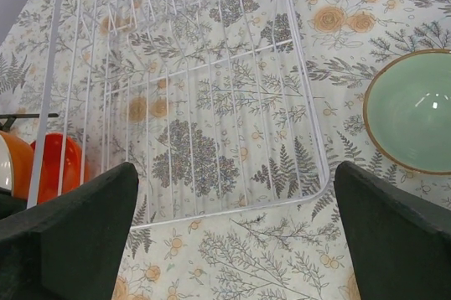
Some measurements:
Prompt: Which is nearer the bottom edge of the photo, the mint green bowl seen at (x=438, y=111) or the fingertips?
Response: the fingertips

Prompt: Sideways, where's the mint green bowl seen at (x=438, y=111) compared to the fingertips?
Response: right 20.0 cm

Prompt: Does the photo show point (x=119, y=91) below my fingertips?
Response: no

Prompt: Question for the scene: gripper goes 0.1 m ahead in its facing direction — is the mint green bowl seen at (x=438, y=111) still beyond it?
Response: yes

